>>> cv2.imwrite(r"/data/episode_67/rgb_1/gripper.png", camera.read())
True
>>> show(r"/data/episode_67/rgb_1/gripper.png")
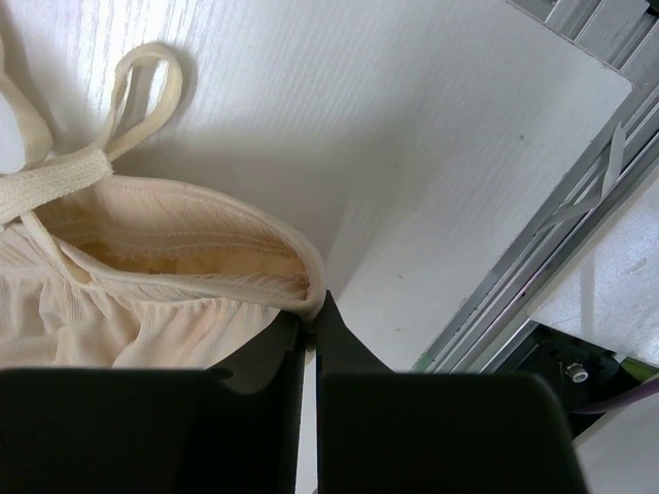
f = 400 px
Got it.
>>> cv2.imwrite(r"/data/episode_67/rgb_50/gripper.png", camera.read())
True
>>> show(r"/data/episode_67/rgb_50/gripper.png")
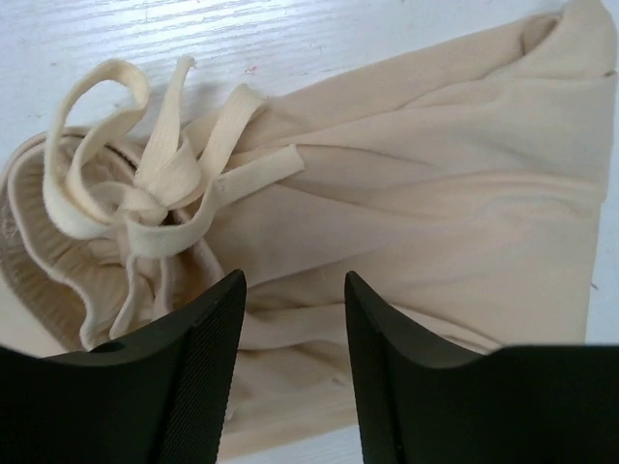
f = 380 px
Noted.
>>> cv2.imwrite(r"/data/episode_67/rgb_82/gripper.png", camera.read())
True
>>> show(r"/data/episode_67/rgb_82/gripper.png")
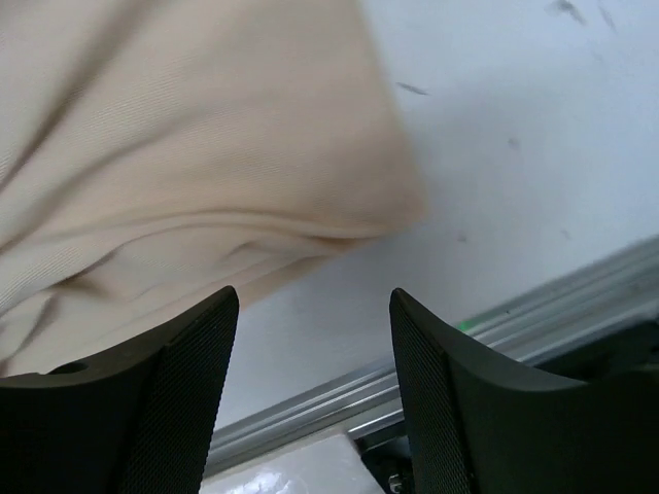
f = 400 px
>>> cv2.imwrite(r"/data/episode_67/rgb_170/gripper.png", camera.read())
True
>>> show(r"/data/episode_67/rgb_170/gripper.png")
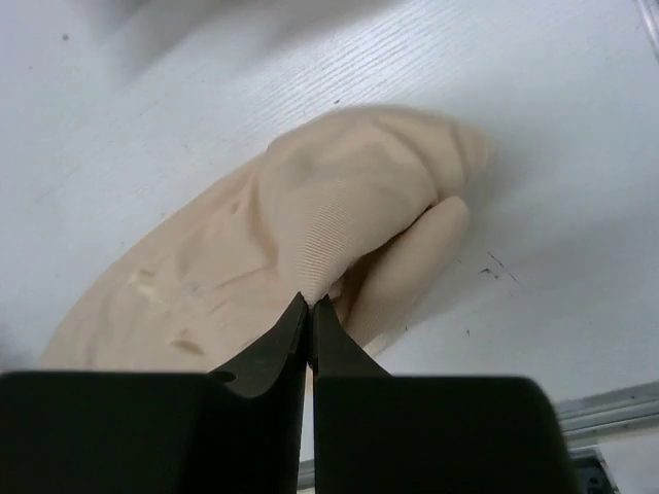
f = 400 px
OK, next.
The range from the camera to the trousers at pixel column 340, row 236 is 6.6 inches.
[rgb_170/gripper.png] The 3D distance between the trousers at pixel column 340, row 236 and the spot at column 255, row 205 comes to 6.6 inches.
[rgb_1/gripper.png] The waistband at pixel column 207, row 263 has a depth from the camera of 7.0 inches.
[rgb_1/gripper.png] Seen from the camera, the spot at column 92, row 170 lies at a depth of 6.2 inches.
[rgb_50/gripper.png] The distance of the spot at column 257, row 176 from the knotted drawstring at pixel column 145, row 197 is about 2.0 inches.
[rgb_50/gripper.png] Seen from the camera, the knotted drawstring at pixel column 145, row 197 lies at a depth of 6.0 inches.
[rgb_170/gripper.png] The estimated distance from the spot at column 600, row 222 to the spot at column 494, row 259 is 2.9 inches.
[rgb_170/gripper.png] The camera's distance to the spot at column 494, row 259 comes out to 12.1 inches.
